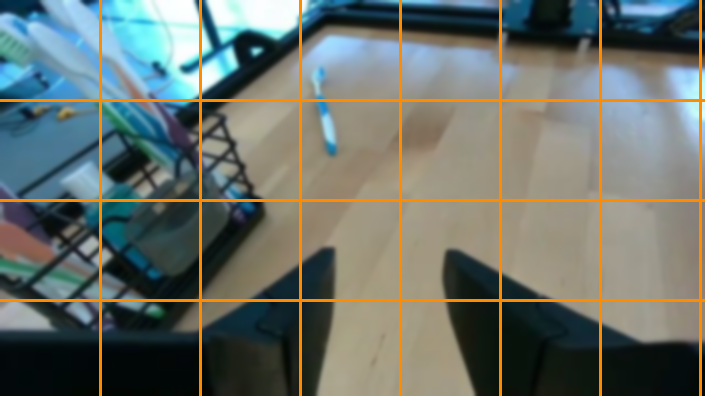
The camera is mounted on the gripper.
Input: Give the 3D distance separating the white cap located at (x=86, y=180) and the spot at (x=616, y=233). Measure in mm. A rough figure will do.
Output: 383 millimeters
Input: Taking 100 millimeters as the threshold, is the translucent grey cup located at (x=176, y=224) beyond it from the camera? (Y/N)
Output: Y
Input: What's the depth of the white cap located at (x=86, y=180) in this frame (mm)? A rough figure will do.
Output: 229 millimeters
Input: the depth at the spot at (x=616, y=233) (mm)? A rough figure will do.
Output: 276 millimeters
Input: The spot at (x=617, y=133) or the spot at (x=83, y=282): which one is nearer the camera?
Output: The spot at (x=83, y=282)
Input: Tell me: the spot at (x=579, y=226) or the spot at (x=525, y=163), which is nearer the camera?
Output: The spot at (x=579, y=226)
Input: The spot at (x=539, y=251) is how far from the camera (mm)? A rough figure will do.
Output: 271 millimeters
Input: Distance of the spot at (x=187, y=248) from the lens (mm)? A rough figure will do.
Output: 225 millimeters
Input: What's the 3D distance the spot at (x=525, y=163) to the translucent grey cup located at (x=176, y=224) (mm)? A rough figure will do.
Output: 304 millimeters
